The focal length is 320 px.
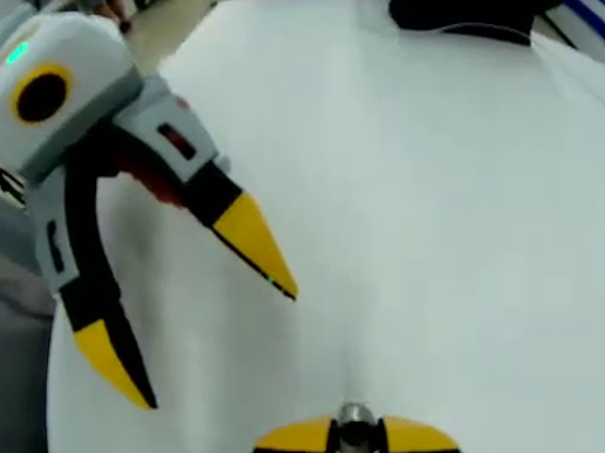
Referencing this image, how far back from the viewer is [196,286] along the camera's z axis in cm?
19.8

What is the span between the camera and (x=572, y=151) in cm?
23.8

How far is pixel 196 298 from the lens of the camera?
0.637 ft

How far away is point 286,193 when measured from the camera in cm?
22.7

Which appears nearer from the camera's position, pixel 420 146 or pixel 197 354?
pixel 197 354

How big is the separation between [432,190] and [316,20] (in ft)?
1.019

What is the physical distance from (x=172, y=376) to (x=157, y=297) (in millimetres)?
54

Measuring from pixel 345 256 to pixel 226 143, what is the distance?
141 millimetres

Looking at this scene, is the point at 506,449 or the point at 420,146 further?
the point at 420,146

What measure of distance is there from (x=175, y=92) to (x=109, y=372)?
0.290 metres

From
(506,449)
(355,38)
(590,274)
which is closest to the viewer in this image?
(506,449)

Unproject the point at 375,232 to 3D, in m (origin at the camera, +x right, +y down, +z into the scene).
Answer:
(0.048, 0.004, 0.206)

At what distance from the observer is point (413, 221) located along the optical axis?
20.8cm

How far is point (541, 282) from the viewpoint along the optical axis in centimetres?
17.7

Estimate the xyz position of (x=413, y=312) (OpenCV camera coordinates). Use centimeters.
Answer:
(6.6, 5.1, 17.8)

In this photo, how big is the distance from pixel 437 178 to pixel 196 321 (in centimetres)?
19.8

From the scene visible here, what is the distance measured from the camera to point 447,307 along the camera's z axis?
177 millimetres

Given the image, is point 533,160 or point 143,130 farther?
point 533,160

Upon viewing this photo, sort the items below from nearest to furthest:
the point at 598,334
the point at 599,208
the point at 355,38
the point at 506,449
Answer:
the point at 506,449, the point at 598,334, the point at 599,208, the point at 355,38

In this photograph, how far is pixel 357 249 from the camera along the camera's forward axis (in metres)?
0.201

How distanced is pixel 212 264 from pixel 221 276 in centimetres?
1.1

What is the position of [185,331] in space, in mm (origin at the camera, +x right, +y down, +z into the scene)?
(-76, 63, 184)

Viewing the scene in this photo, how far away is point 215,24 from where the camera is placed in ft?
1.289
